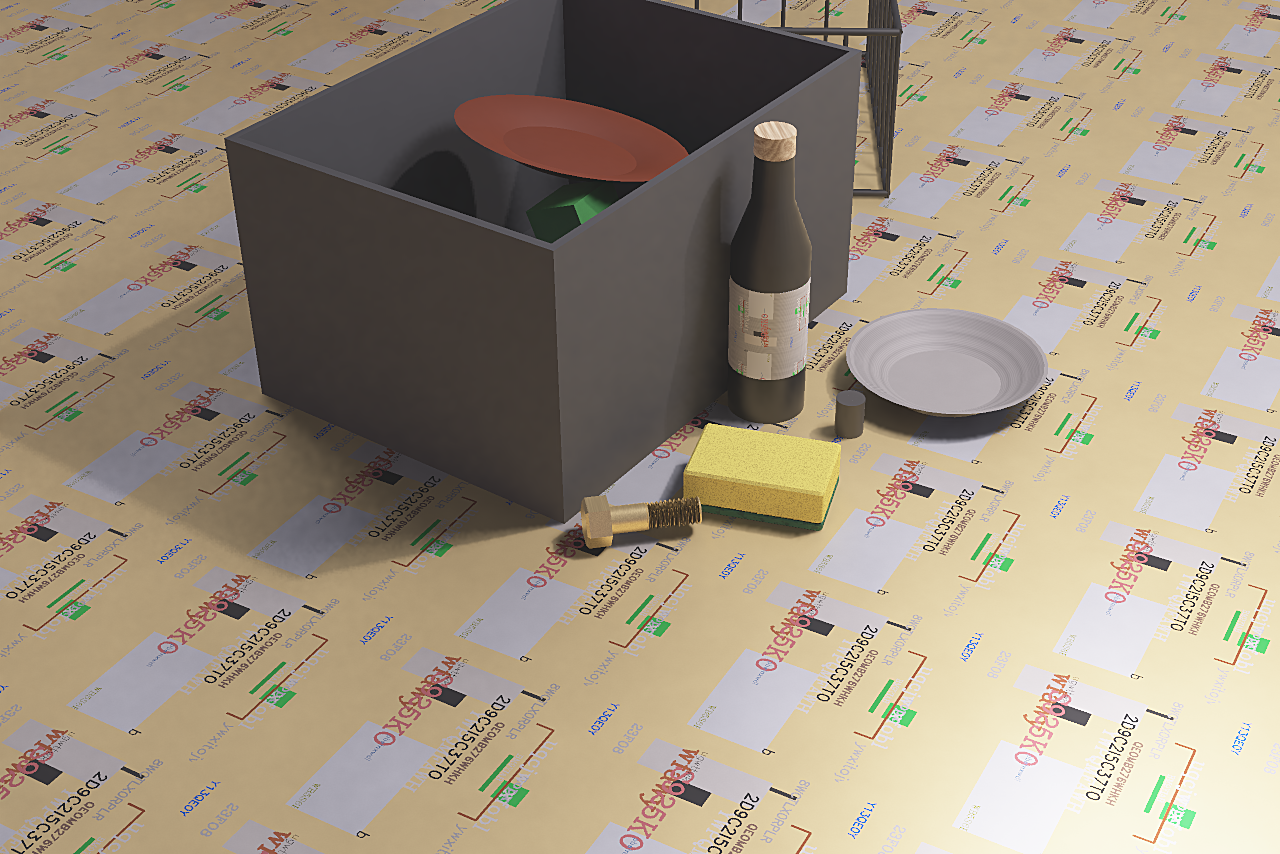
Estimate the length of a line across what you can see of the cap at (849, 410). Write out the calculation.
Physical size ~ 3.6 cm
Endpoints: (848, 438), (851, 390)
Apparent size = sqrt((851 - 848)**2 + (438 - 390)**2) = 48 px
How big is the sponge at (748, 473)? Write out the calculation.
Physical size ~ 10.6 cm
Endpoints: (687, 463), (835, 488)
Apparent size = sqrt((835 - 687)**2 + (488 - 463)**2) = 150 px
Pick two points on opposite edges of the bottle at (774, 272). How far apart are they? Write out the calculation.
Physical size ~ 5.9 cm
Endpoints: (730, 271), (810, 273)
Apparent size = sqrt((810 - 730)**2 + (273 - 271)**2) = 80 px
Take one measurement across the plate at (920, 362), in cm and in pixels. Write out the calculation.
Physical size ~ 15.6 cm
Endpoints: (847, 362), (1047, 362)
Apparent size = 1047 - 847 = 200 px
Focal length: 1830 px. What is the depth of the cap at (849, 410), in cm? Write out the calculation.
Depth = focal length * physical size / apparent size = 1830 * 3.6 / 48 = 137.2 cm
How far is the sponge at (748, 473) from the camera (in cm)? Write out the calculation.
Depth = focal length * physical size / apparent size = 1830 * 10.6 / 150 = 129.3 cm
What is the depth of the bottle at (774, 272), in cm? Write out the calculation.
Depth = focal length * physical size / apparent size = 1830 * 5.9 / 80 = 135.0 cm
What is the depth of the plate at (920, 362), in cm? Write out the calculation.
Depth = focal length * physical size / apparent size = 1830 * 15.6 / 200 = 142.7 cm
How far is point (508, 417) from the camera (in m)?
1.279
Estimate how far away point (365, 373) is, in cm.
135.2
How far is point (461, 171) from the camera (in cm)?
155.1
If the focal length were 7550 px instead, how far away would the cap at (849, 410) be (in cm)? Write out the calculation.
Depth = focal length * physical size / apparent size = 7550 * 3.6 / 48 = 566.2 cm
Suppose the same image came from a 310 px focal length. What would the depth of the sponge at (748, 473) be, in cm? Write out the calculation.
Depth = focal length * physical size / apparent size = 310 * 10.6 / 150 = 21.9 cm
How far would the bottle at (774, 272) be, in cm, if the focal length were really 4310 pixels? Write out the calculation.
Depth = focal length * physical size / apparent size = 4310 * 5.9 / 80 = 317.9 cm
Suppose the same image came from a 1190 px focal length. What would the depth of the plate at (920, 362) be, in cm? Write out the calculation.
Depth = focal length * physical size / apparent size = 1190 * 15.6 / 200 = 92.8 cm
